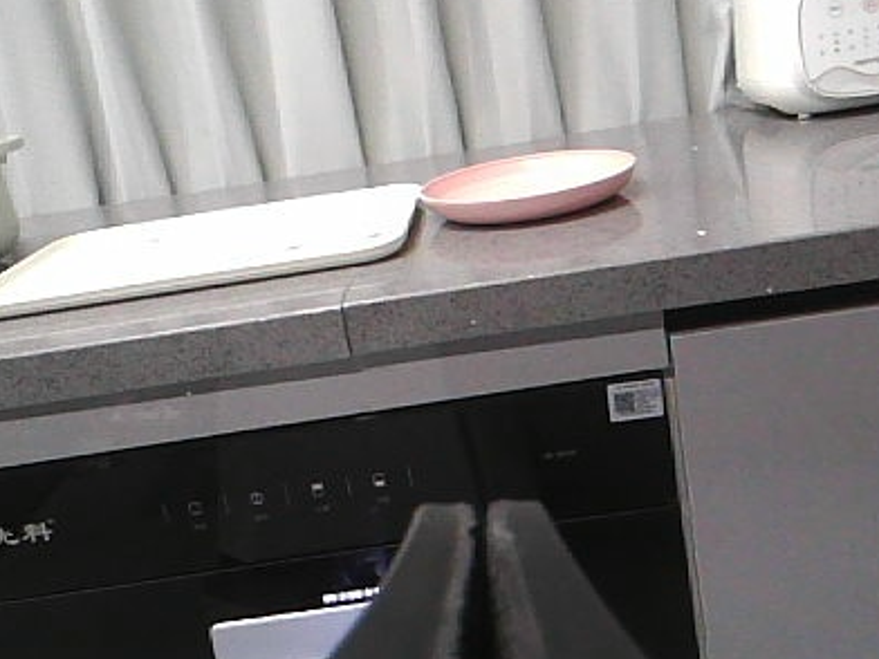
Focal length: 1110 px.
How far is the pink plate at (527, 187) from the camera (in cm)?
99.4
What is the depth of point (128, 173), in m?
1.428
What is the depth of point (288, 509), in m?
0.852
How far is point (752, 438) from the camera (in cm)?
83.3
